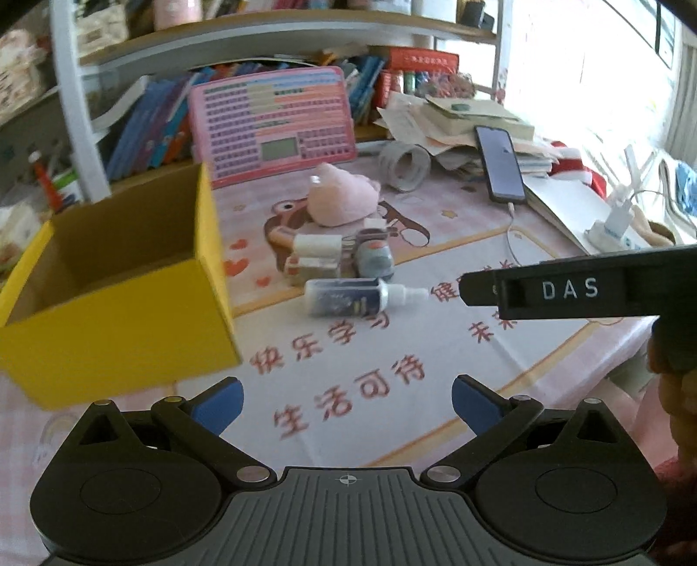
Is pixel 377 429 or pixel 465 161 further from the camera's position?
pixel 465 161

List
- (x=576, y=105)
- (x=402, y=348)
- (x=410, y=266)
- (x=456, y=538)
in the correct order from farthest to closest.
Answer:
(x=576, y=105)
(x=410, y=266)
(x=402, y=348)
(x=456, y=538)

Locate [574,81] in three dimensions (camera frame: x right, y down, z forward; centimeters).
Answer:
(107.3, -104.5, 100.1)

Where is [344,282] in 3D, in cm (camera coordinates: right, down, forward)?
(-0.5, -1.7, 30.6)

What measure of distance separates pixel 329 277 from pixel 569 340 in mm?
270

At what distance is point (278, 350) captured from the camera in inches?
11.41

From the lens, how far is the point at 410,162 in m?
0.544

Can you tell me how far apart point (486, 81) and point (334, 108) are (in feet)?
1.528

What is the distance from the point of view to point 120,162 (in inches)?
20.28

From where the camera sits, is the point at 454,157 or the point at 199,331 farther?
the point at 454,157

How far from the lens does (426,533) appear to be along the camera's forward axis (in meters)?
0.044

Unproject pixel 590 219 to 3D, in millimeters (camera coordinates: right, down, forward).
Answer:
(439, -148, 460)

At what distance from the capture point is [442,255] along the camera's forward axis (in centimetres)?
39.5

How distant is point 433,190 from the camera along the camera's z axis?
53.4 cm

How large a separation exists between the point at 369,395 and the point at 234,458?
0.656 feet

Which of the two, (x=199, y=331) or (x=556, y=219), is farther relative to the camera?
(x=556, y=219)

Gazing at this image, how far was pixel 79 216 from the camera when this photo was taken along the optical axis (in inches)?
11.54

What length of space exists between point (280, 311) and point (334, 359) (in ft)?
0.271

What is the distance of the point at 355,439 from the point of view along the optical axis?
0.751 feet

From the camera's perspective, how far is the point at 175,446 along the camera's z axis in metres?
0.072

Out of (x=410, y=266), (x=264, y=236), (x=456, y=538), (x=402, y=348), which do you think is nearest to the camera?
(x=456, y=538)

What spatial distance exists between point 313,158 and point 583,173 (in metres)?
0.841

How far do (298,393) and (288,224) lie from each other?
0.879ft
